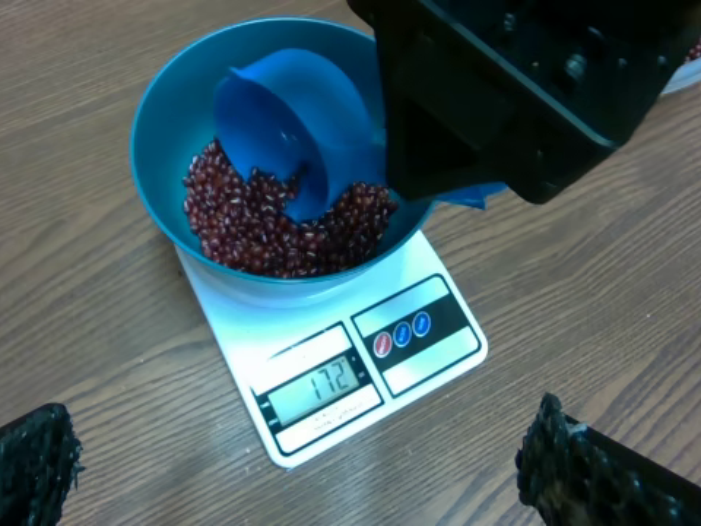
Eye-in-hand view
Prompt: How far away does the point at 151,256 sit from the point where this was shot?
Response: 32 centimeters

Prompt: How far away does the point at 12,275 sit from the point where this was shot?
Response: 30 centimeters

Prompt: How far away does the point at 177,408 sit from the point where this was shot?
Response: 28 centimeters

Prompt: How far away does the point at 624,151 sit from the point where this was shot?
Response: 40 centimeters

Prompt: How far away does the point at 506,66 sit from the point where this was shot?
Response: 9 centimeters

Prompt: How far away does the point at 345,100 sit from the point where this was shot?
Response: 23 centimeters

